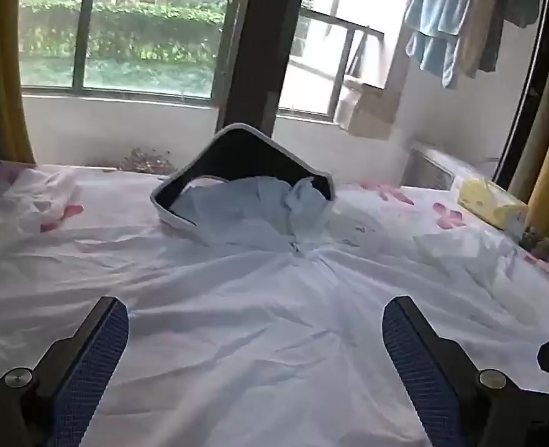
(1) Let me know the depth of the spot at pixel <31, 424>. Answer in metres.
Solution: About 0.061 m.
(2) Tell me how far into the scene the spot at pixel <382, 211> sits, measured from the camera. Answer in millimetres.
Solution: The depth is 597 mm.
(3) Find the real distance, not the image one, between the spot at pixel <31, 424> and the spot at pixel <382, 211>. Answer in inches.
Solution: About 23.0 in, straight-line.
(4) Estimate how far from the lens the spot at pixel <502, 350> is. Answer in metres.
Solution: The spot at pixel <502, 350> sits about 0.322 m away.
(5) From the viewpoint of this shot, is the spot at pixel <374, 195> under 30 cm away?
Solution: no
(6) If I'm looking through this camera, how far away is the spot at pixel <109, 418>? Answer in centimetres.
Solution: About 20.3 cm.
